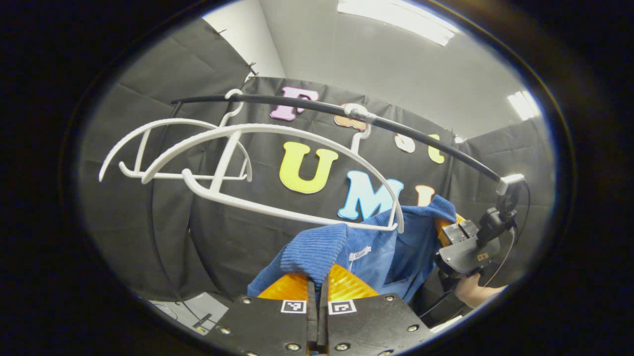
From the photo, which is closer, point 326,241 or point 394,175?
point 326,241

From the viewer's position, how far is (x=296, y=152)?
0.91 metres

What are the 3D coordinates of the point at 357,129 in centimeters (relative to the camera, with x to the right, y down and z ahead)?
(27.2, -38.1, 97.3)

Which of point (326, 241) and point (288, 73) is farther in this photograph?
point (288, 73)

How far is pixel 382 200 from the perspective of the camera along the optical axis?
2.844ft

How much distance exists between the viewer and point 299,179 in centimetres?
89.9

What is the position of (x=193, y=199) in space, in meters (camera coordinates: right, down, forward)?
(-0.799, 0.136, 0.792)

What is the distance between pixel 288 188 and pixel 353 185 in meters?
0.37

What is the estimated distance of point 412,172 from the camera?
36.01 inches

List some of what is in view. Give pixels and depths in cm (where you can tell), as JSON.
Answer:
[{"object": "blue garment", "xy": [367, 246], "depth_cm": 17.8}, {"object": "white hanger", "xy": [277, 163]}]

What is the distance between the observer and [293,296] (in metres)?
0.07

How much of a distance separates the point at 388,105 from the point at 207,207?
1.51m

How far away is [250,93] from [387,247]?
1.27 m

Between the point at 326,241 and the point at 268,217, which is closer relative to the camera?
the point at 326,241

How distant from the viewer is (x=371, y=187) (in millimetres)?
884

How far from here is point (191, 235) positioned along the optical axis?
770 mm

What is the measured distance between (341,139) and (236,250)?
1014 millimetres

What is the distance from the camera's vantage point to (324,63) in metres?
1.90
